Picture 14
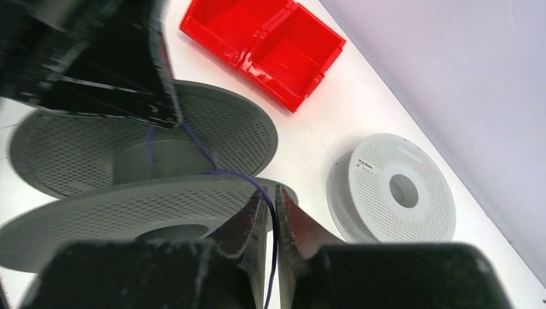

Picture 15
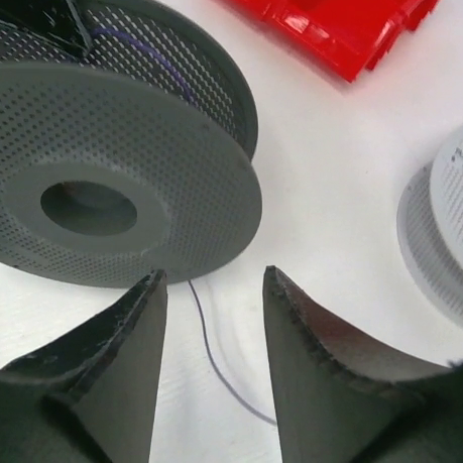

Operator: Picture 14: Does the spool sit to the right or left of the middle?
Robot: Right
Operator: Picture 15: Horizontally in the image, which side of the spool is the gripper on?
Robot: Right
